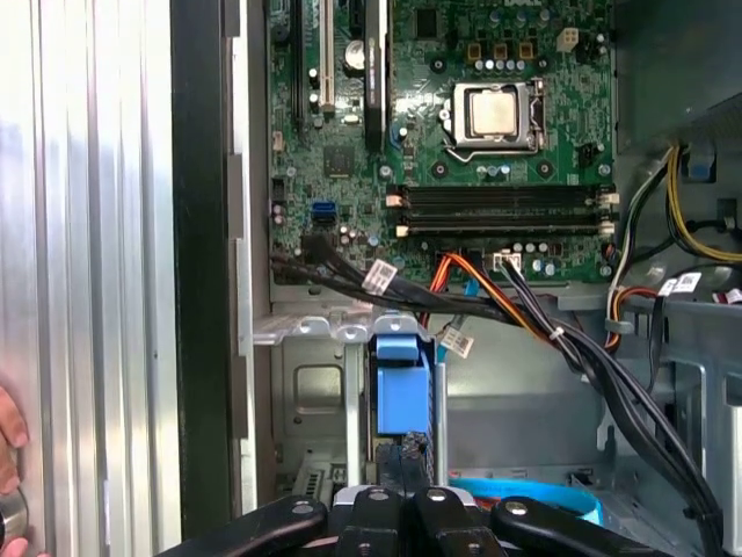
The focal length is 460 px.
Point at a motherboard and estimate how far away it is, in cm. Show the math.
Position in the image: (442, 127)
Edge pixels: (271, 142), (611, 142)
Apparent span = 611 − 271 = 340 px
Physical span ≈ 24.4 cm
Distance = focal length × physical span ÷ apparent span = 460 × 24.4 ÷ 340 = 33.0 cm
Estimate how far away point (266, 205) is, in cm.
31.6
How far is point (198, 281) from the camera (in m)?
0.166
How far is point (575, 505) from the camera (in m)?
0.195
